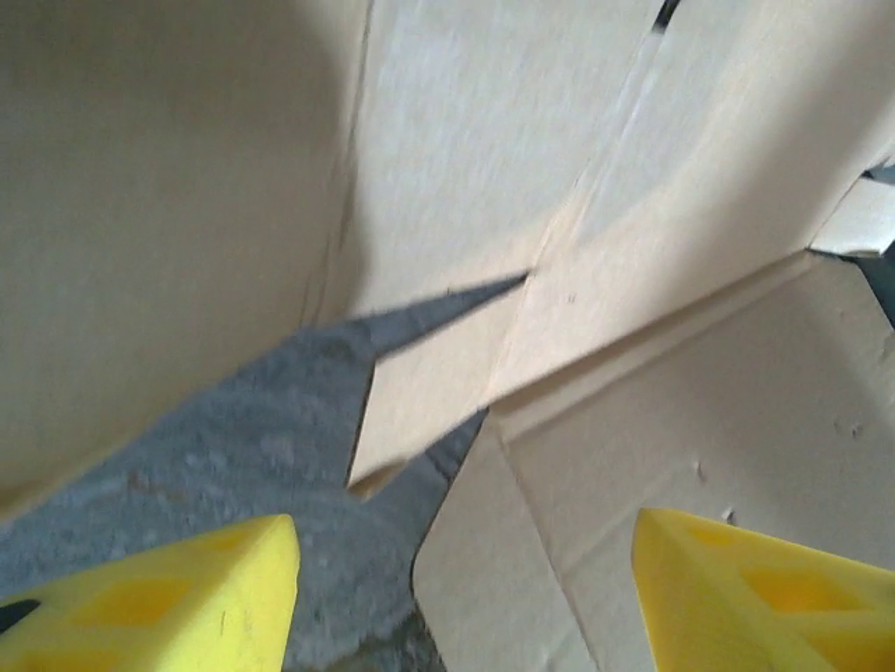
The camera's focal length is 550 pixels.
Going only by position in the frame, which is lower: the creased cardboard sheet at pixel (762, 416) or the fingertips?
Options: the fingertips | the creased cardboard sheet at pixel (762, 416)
the fingertips
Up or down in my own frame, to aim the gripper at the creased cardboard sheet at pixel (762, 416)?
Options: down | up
down
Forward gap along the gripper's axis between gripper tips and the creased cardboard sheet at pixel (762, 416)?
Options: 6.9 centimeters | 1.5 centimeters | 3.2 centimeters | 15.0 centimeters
15.0 centimeters
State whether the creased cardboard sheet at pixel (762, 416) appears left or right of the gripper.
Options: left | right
right
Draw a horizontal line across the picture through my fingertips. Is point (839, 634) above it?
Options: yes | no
no
